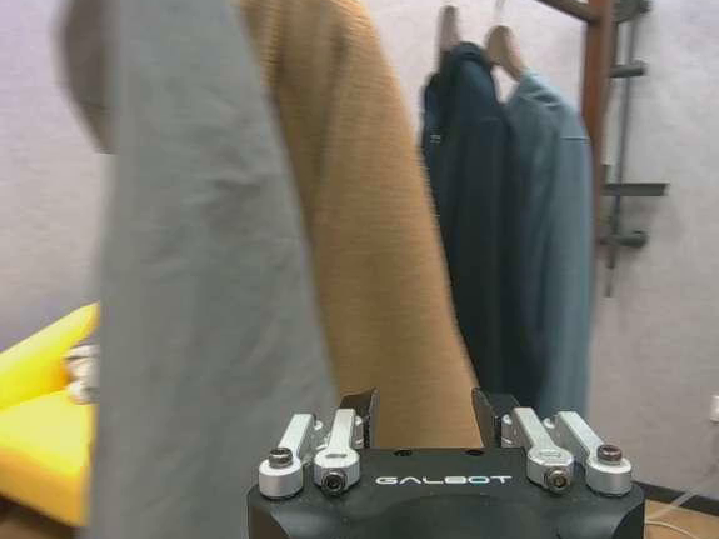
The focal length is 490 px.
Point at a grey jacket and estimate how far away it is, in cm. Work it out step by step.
Pixel: (213, 348)
Edge pixels: (102, 288), (311, 280)
Span in pixels = √((311 - 102)² + (288 - 280)²) = 209 px
Actual span ≈ 8.6 cm
Depth = focal length · actual span / span in pixels = 490 · 8.6 / 209 = 20.2 cm
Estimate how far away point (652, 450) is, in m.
1.734
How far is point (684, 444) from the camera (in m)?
1.685
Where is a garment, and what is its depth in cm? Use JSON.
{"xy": [395, 343], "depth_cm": 26.3}
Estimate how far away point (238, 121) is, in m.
0.191
